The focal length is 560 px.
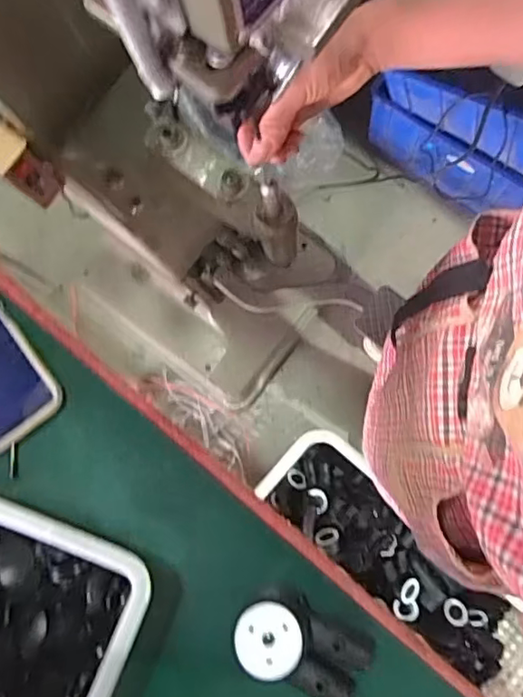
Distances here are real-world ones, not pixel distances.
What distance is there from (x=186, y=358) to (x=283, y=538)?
0.89 metres

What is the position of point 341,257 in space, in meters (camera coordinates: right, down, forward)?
(0.213, -0.239, 1.389)

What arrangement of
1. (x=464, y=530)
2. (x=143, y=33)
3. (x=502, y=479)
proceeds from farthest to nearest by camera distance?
(x=464, y=530) > (x=502, y=479) > (x=143, y=33)

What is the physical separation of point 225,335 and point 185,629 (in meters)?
0.84

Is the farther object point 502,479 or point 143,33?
point 502,479

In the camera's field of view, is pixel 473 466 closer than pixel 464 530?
Yes

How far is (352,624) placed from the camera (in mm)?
471

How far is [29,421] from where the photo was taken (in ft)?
1.64

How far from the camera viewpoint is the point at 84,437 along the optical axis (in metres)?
0.51

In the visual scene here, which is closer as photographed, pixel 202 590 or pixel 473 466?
pixel 473 466

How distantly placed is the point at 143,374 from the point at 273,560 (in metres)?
1.00

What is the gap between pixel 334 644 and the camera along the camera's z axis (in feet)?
1.46

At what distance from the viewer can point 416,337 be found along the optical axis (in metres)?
0.51

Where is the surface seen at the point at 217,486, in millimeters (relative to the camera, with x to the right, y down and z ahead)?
(-32, 113, 504)

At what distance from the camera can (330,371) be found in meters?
1.40

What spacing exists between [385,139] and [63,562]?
1264 millimetres

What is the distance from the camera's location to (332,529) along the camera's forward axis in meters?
1.18

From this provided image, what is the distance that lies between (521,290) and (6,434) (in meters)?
0.42

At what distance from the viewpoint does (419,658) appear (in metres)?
0.46

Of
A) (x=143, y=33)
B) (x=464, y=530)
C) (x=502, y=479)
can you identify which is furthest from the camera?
(x=464, y=530)

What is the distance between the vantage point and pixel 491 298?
0.34 m

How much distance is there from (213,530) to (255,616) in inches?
3.26

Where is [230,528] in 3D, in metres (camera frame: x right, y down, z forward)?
(-0.020, 0.147, 0.496)
